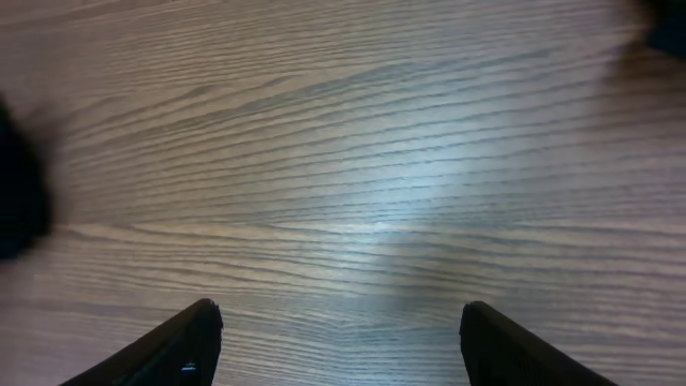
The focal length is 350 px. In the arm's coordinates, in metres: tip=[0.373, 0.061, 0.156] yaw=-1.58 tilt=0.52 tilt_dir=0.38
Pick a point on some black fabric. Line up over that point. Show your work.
Black fabric: at (25, 202)
Where the gripper would land: (389, 250)
Error right in the picture ≈ -0.348 m
Error up in the picture ≈ 0.035 m
Picture right, in the arm's axes = (cos(yaw), sin(yaw)) = (cos(-1.58), sin(-1.58)) = (-0.009, -1.000)
Picture up, in the arm's axes = (-sin(yaw), cos(yaw)) = (1.000, -0.009)
Move = error right × picture right + error up × picture up = -0.348 × (-0.009, -1.000) + 0.035 × (1.000, -0.009) = (0.038, 0.348) m
New position = tip + move = (0.373, 0.061) + (0.038, 0.348) = (0.411, 0.409) m
Length of the move = √(0.038² + 0.348²) = 0.350 m
Already lined up (within 0.02 m)? 0.350 ≥ 0.02, so no
